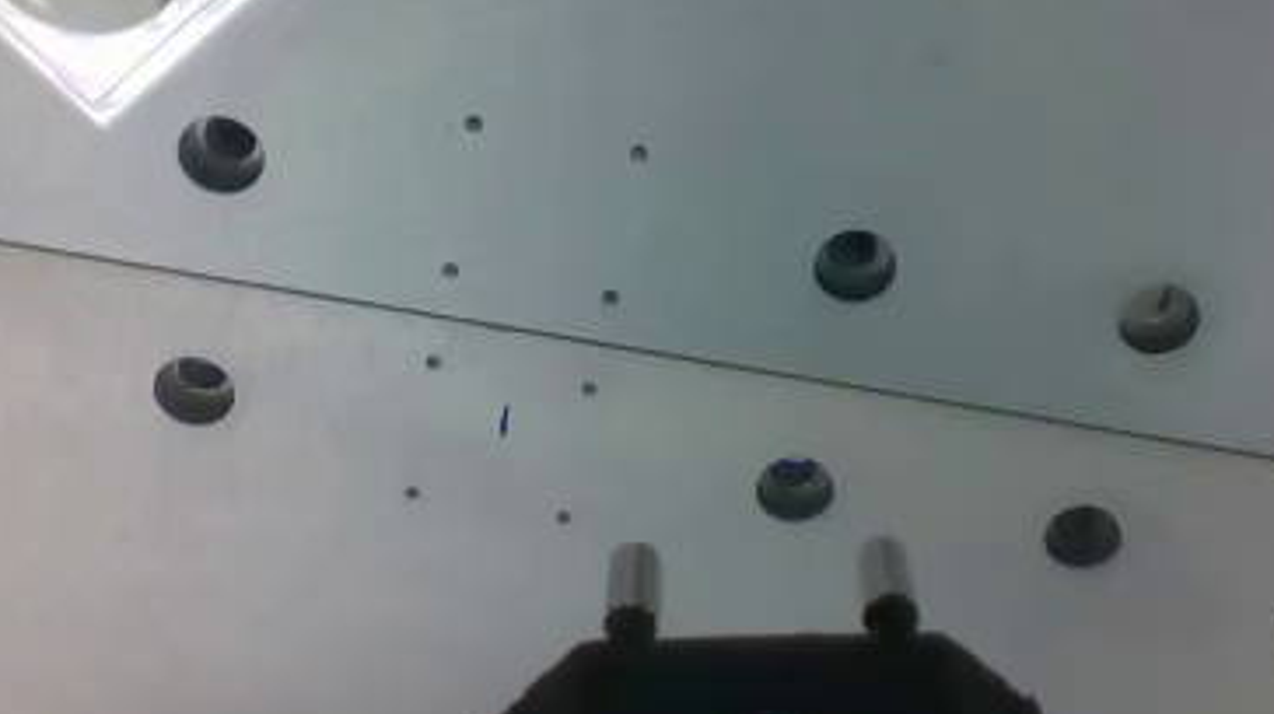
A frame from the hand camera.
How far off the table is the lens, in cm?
Roughly 41.9 cm.
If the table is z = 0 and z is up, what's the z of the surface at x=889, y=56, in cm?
Roughly 0.0 cm.
